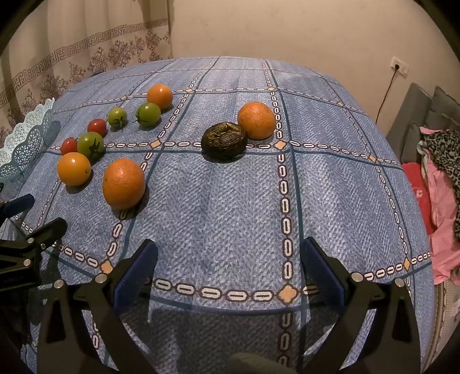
- Picture this frame reflected across its horizontal center line. On which side of the shrivelled dark fruit located at column 224, row 140, left or right, does the red tomato located at column 98, row 125 land?
- left
- As the camera sees it, on which side, right or left, is the shrivelled dark fruit located at column 224, row 140 free to be touched without a sideways swipe also catching the red tomato located at column 98, row 125?
- right
